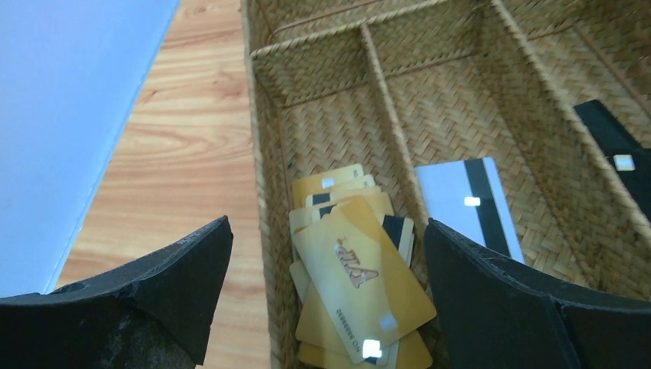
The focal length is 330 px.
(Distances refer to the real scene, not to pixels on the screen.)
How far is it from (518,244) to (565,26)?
0.589 ft

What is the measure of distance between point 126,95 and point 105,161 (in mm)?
80

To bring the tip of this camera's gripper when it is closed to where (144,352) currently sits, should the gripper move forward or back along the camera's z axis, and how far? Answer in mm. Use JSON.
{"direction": "back", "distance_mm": 71}

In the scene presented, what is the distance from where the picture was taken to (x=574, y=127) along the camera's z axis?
0.541ft

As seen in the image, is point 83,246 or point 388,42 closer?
point 388,42

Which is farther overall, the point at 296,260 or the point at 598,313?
the point at 296,260

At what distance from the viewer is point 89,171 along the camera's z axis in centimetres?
30.7

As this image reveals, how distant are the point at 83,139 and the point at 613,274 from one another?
41.7 cm

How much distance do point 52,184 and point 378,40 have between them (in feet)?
0.994

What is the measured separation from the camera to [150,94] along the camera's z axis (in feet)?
1.110

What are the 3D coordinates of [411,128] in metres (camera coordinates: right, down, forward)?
(0.060, -0.044, 0.248)

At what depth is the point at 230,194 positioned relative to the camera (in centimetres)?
26.1

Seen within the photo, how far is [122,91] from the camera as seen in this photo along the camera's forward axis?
1.139 feet

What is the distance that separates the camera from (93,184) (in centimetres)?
30.0

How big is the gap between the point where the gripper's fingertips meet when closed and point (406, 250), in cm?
7.0

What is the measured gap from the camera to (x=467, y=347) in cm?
10.3

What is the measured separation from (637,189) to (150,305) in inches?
10.08

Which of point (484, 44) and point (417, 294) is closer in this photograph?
point (417, 294)

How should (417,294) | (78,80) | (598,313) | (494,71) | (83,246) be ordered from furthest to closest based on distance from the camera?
(78,80), (83,246), (494,71), (417,294), (598,313)

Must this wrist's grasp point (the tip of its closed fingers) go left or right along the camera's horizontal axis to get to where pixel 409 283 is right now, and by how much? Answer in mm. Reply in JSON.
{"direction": "right", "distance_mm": 46}

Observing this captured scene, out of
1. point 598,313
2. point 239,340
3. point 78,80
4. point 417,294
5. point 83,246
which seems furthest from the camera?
point 78,80

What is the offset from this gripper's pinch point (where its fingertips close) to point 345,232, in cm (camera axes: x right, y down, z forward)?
(1.0, 1.1, 6.3)

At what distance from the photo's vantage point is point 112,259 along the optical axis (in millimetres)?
257

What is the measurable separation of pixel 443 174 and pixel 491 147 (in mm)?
40

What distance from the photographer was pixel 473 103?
24.6 centimetres

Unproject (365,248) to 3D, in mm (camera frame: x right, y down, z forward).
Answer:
(21, 37, 204)

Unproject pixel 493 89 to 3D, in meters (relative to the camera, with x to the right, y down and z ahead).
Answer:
(0.116, -0.071, 0.238)
